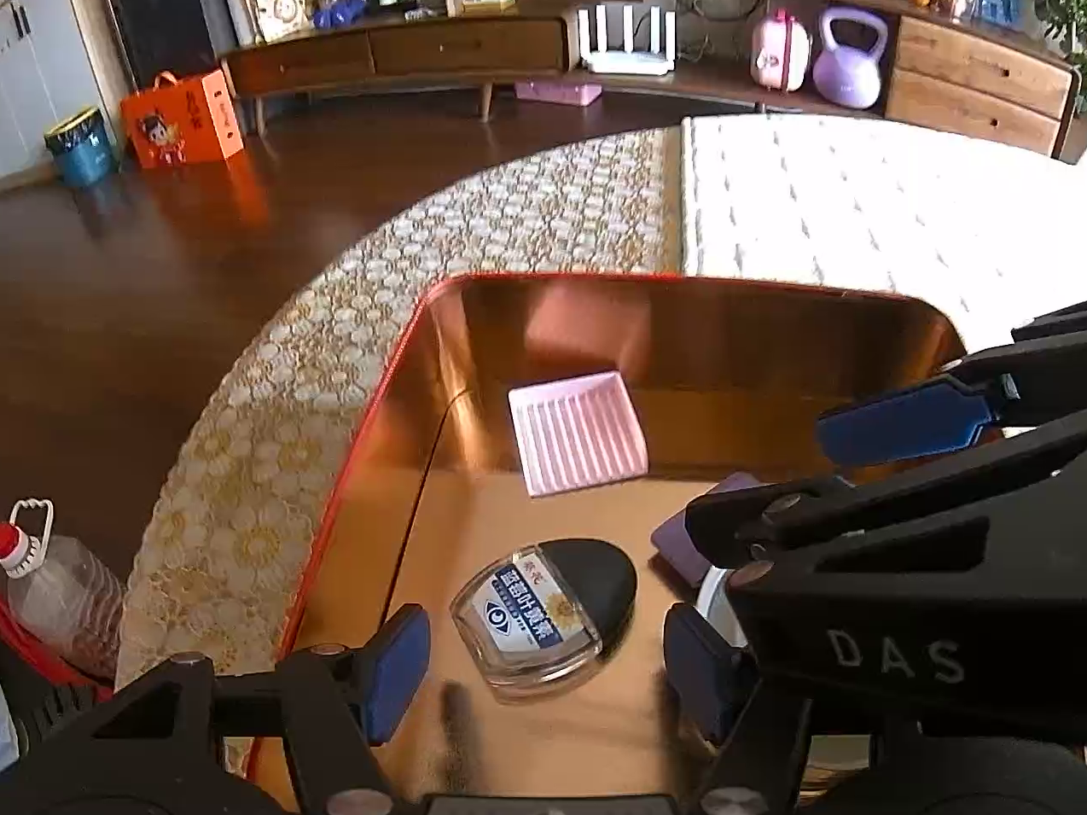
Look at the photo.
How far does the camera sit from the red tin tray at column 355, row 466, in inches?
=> Approximately 6.5 inches
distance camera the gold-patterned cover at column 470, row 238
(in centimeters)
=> Approximately 35.0 centimeters
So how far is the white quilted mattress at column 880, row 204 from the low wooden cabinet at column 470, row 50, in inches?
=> Approximately 60.5 inches
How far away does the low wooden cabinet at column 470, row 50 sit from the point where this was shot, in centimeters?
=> Approximately 147.5 centimeters
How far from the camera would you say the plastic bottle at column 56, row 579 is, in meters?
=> Approximately 0.571 meters
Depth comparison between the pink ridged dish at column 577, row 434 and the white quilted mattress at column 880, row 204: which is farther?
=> The white quilted mattress
